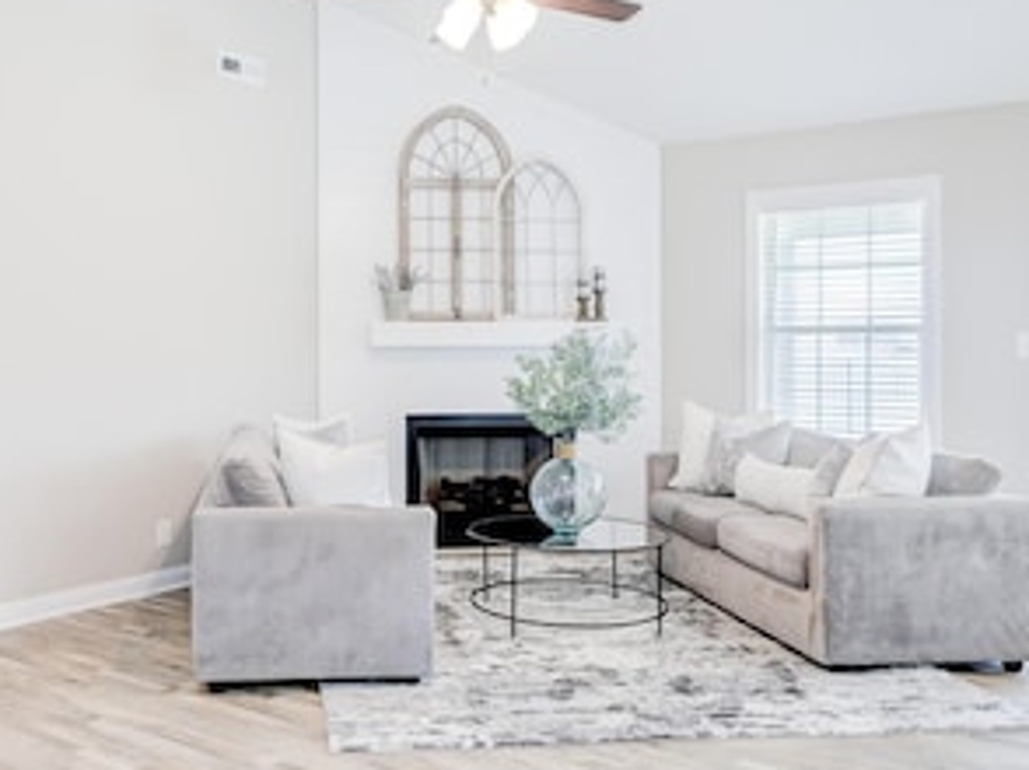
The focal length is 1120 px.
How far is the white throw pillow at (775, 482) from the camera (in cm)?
516.8
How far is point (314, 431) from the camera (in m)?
5.512
